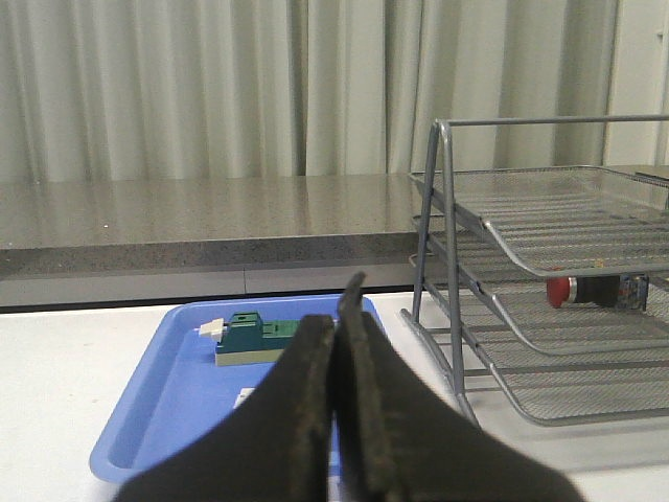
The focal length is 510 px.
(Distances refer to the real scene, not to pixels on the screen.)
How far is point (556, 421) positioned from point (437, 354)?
0.548ft

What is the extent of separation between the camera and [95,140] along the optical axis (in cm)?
126.5

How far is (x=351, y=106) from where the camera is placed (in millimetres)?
1267

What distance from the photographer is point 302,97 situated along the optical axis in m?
1.27

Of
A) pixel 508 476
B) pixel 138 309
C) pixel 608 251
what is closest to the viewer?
pixel 508 476

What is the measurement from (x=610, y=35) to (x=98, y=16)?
47.58 inches

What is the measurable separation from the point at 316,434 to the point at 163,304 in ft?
2.40

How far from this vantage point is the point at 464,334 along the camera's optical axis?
484 mm

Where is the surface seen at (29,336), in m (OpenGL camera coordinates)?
(-0.390, -0.139, -0.660)

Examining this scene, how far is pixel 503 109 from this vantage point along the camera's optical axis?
4.319 ft

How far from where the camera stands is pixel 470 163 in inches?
53.28

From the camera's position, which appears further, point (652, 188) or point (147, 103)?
point (147, 103)

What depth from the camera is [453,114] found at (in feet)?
4.41

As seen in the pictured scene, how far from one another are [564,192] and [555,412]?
1.090 ft

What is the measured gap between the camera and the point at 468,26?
50.16 inches

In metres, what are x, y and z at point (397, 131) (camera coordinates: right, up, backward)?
(0.157, 0.242, -1.290)

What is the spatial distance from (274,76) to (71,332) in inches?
30.80

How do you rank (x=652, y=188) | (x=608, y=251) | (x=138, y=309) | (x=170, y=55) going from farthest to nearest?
(x=170, y=55)
(x=138, y=309)
(x=652, y=188)
(x=608, y=251)

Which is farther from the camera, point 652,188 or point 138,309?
point 138,309

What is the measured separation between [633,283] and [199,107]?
1.05 metres

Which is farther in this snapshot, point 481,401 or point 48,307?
point 48,307

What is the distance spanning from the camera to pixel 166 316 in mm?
636

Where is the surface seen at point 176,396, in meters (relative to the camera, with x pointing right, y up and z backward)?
(-0.159, -0.169, -0.515)
